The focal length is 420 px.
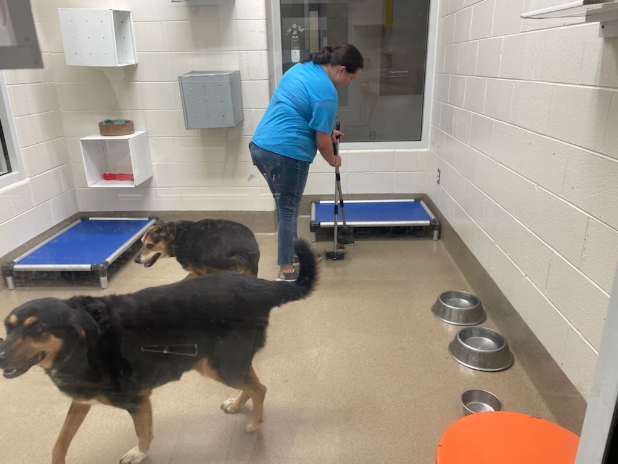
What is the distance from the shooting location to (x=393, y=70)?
111 inches

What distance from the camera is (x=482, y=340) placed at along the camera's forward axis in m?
1.80

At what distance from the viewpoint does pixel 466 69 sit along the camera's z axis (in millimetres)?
2244

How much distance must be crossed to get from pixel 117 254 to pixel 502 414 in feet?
4.08

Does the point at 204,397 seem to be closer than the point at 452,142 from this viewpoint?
Yes

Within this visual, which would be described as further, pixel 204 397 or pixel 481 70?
pixel 481 70

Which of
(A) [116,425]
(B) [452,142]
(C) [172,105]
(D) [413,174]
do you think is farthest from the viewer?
(D) [413,174]

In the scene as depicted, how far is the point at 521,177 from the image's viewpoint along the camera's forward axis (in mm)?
1630

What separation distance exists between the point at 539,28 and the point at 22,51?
1535 millimetres

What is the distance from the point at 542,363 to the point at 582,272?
423 mm

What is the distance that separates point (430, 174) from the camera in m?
2.93

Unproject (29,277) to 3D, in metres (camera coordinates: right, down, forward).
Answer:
(-0.79, 0.13, 1.19)

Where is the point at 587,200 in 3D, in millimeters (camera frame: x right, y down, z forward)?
(804, -91, 1227)

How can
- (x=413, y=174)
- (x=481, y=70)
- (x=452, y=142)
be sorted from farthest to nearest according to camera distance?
1. (x=413, y=174)
2. (x=452, y=142)
3. (x=481, y=70)

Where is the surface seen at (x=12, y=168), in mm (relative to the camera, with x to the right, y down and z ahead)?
(-870, -185, 1248)

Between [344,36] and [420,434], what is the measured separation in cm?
194

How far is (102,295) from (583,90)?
4.85ft

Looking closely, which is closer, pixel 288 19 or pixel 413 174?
pixel 288 19

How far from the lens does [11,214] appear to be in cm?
128

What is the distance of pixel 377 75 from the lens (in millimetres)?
2791

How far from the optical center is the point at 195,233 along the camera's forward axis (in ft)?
4.43

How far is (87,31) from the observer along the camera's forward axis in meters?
1.30

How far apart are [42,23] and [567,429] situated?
164cm
